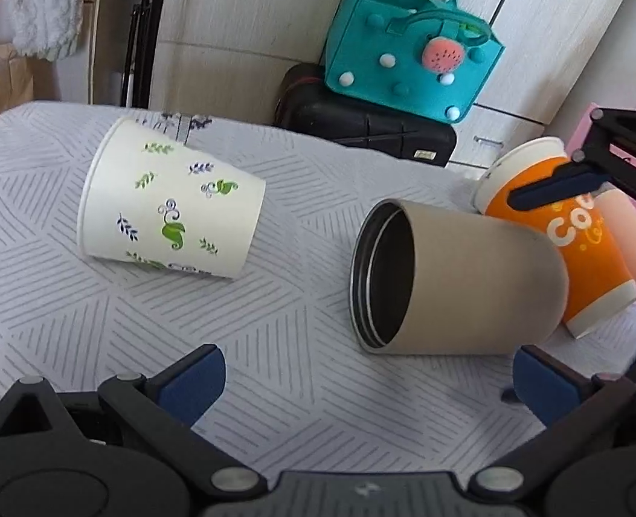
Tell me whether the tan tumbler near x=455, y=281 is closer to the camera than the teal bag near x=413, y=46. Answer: yes
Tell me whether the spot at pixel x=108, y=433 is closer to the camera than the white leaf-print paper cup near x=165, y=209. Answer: yes
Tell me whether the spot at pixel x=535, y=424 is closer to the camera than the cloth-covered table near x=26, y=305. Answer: no
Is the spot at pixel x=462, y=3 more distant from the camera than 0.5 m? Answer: yes
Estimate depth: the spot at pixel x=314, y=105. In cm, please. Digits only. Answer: 77
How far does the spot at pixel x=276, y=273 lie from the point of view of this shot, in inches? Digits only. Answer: 10
